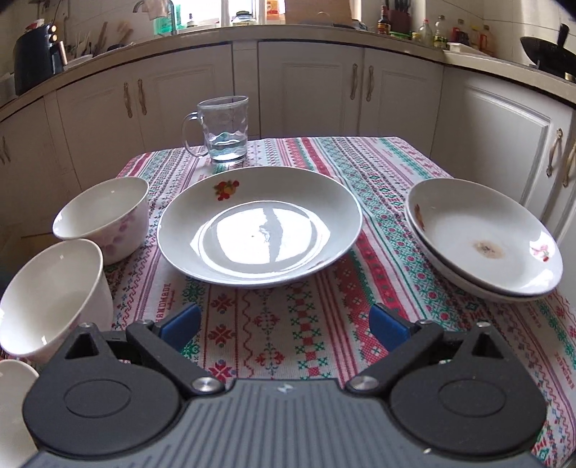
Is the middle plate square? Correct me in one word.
Round

Any idea how far the table located at <324, 335> is from the stacked plates located at <482, 237> in centimeters?
21.1

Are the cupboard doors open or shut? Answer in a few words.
They are shut.

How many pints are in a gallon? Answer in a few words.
Eight pints

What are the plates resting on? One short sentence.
They are on a striped, patterned tablecloth.

Can you tell if the single plate located at <259, 224> is more than 40 cm away from the camera? (Y/N)
N.

Is the stacked plates located at <482, 237> nearer than 10 cm to the camera or not? (Y/N)
N.

